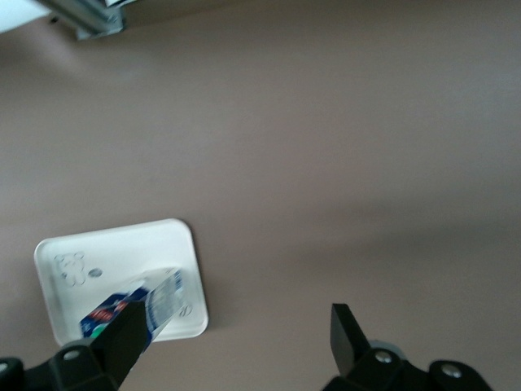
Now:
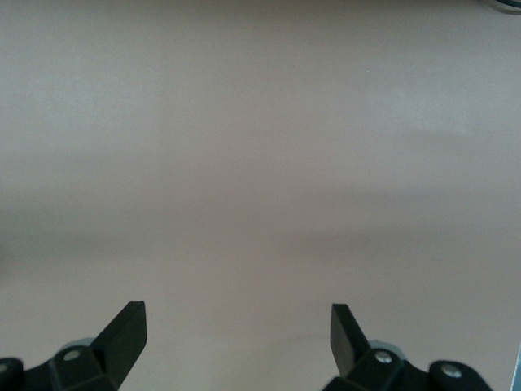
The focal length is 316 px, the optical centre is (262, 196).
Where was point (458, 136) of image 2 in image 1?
out of view
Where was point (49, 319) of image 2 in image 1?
[287, 354]
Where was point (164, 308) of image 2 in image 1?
[406, 329]
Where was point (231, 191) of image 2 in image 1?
[467, 187]
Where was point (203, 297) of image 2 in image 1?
[449, 312]
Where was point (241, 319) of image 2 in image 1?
[498, 333]
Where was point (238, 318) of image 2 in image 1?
[495, 331]
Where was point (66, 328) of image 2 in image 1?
[304, 362]
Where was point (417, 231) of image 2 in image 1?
out of view
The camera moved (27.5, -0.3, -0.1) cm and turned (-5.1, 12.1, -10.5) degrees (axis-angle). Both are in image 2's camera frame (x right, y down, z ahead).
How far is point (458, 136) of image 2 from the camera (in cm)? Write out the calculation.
Match in image 1: out of view, so can't triangulate
Depth ≈ 57.5 cm
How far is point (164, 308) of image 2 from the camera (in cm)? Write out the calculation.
Match in image 1: (406, 329)
Lens distortion: small
With the camera's turn undone = (406, 329) rotated by (5.1, -12.1, 10.5) degrees = (307, 306)
Shift in x = 307 − 164 = 143 px
Pixels from centre = 307 − 262 = 45 px
Depth = (focal length × move right − pixels from centre × move ahead) ÷ shift = (316 × 27.5 − 45 × (-0.1)) ÷ 143 = (8690 − (-4.5)) ÷ 143 = 8694.5 ÷ 143 = 60.8 cm
